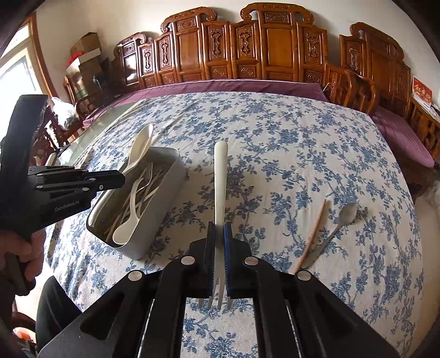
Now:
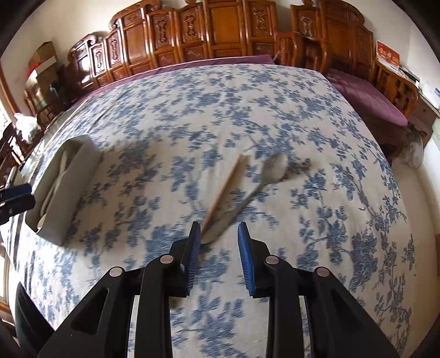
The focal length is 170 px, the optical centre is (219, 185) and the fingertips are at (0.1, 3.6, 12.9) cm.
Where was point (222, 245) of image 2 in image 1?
[314, 269]
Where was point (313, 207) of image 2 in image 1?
[367, 244]
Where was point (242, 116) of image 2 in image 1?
[320, 162]
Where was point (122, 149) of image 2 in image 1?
[212, 172]
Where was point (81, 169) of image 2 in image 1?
[172, 183]
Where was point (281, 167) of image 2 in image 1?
[353, 215]
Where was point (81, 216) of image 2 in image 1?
[170, 233]
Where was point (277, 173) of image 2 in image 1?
[351, 219]
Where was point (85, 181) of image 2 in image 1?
[172, 196]
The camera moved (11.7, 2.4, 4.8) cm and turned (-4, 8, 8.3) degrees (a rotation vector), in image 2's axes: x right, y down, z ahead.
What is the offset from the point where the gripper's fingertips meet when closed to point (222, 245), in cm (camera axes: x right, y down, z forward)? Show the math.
In image 1: (314, 269)
Lens distortion: too large to triangulate
Estimated depth ≈ 16.4 cm
Right of the camera ≈ 0.3 cm
Down from the camera ≈ 6.0 cm
Offset = (right, down, depth) - fingertips = (0.3, 6.0, 16.4) - (0.1, 3.6, 12.9) = (0.2, 2.4, 3.5) cm
Would the fingertips close on that exact spot? no
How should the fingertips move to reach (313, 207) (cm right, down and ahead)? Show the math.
In image 1: (367, 244)
Lens distortion: too large to triangulate
Estimated depth ≈ 17.4 cm
Right of the camera ≈ 10.9 cm
Down from the camera ≈ 2.5 cm
Offset = (right, down, depth) - fingertips = (10.9, 2.5, 17.4) - (0.1, 3.6, 12.9) = (10.8, -1.1, 4.5) cm
Would the fingertips close on that exact spot? no
